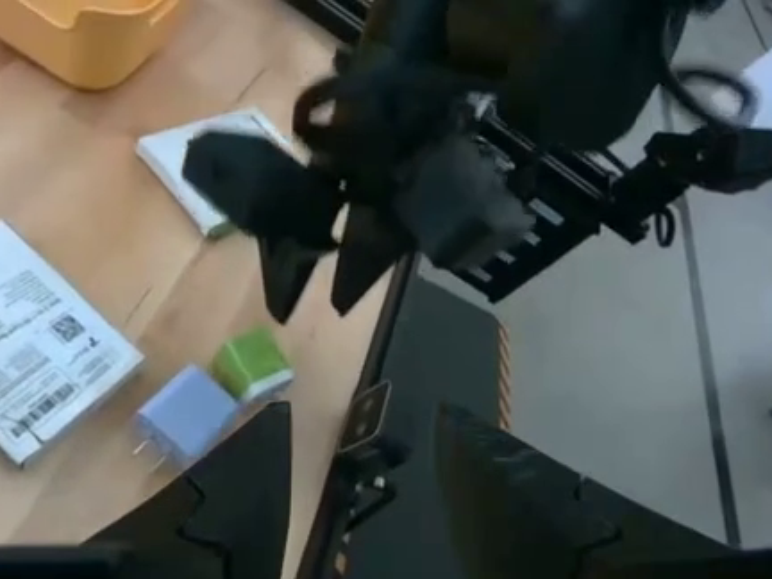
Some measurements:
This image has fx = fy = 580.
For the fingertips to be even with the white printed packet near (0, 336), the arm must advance 6.7 in.
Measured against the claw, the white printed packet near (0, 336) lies left.
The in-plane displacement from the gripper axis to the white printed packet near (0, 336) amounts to 6.5 in to the left and 1.8 in down.
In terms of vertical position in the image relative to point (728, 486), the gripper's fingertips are further up.
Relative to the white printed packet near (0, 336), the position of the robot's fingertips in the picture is lower.
